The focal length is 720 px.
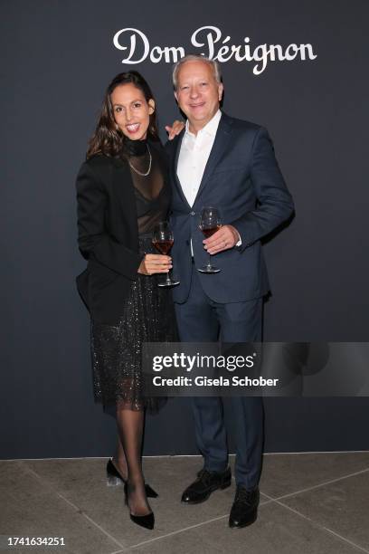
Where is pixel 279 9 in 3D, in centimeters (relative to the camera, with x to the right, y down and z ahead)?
(45, -127, 341)

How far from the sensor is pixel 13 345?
3.62 meters

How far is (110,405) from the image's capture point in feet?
10.6

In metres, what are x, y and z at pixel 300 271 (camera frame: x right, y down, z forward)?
(0.59, -0.03, 3.62)

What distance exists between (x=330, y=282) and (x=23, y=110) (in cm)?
173

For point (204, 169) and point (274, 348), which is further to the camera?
point (274, 348)

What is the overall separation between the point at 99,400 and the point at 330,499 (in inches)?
45.1

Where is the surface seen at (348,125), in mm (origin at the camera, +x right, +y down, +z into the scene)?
(803, -741, 3510)

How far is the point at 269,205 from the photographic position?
303 centimetres

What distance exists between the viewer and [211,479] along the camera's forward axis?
338 cm

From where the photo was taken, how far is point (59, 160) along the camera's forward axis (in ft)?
11.4

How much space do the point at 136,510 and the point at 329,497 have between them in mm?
891

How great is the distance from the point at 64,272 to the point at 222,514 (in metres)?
1.38

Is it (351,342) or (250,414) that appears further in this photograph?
(351,342)

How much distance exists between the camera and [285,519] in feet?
10.1

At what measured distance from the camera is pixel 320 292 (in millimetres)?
3643

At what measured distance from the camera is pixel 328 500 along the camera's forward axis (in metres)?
3.24

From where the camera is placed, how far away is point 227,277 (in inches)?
120

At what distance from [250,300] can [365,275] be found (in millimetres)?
853

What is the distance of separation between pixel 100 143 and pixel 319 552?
188 centimetres
